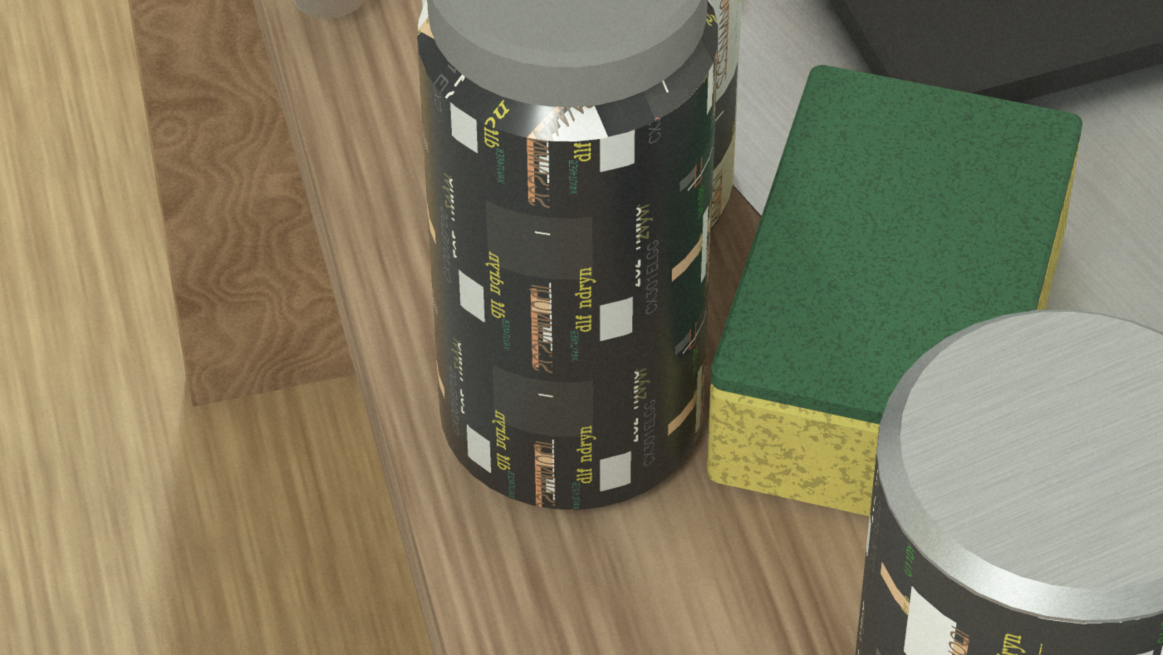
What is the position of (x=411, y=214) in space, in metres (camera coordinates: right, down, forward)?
(-0.042, -0.028, 0.789)

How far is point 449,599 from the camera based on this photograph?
0.71m

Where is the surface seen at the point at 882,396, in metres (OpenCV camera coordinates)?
(0.065, 0.015, 0.699)

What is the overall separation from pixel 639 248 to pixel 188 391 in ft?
3.17

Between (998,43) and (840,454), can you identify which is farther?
(998,43)

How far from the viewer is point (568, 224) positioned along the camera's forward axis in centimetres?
65.0

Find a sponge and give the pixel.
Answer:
[877, 269]

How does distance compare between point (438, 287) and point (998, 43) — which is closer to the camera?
point (438, 287)

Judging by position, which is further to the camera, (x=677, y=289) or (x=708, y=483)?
(x=708, y=483)

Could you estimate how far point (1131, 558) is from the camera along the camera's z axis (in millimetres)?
584

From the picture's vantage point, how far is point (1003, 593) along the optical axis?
58.3 cm

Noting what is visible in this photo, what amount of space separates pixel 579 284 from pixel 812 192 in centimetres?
9.4

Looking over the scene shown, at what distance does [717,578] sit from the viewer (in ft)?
2.35

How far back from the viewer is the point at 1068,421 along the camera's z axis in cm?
60.5

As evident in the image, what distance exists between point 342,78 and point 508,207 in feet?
0.59

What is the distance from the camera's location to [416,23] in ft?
2.73

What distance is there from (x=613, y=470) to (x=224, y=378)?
35.19 inches

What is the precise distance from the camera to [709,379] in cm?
75.5
